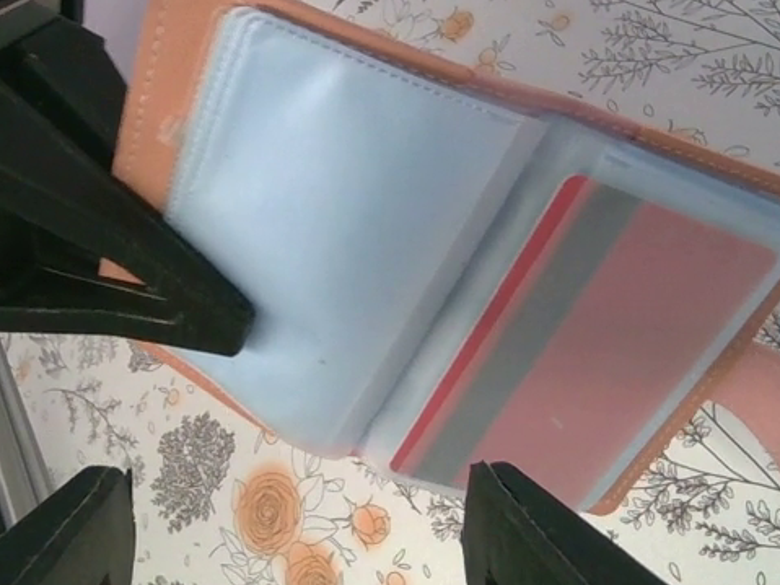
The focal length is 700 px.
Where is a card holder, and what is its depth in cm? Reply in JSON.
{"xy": [512, 268], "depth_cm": 13.8}
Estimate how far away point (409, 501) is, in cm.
29.5
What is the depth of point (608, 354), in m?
0.141
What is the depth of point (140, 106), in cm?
13.6
